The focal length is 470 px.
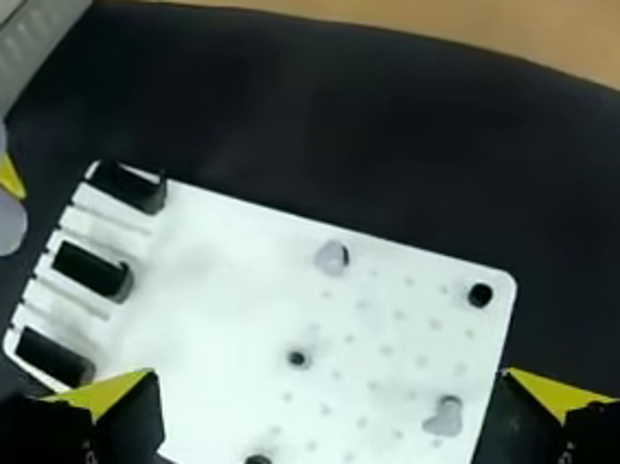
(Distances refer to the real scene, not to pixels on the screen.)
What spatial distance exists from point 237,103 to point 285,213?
0.346 ft

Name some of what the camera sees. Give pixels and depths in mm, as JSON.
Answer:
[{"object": "earbuds", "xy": [331, 261], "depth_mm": 233}, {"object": "board", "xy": [220, 322], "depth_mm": 256}]

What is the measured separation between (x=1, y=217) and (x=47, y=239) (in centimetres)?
20.6

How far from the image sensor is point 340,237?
26.7 cm

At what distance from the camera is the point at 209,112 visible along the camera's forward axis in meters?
0.332

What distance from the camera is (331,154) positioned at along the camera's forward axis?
0.299m

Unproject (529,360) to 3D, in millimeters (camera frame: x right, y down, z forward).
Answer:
(117, 71, 225)

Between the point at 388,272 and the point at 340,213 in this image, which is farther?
the point at 340,213

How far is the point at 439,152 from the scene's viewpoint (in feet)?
0.944

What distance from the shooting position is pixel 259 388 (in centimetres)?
23.7

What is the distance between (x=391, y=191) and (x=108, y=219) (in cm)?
18.9

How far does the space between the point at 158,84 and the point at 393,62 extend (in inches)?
7.44

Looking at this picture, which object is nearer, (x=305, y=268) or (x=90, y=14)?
(x=305, y=268)

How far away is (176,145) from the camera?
323mm

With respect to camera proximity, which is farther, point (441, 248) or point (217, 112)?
point (217, 112)

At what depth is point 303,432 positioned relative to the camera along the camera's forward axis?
22.4 cm

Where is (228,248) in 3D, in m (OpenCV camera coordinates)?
(-0.048, 0.010, 0.274)

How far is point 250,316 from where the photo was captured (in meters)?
0.255
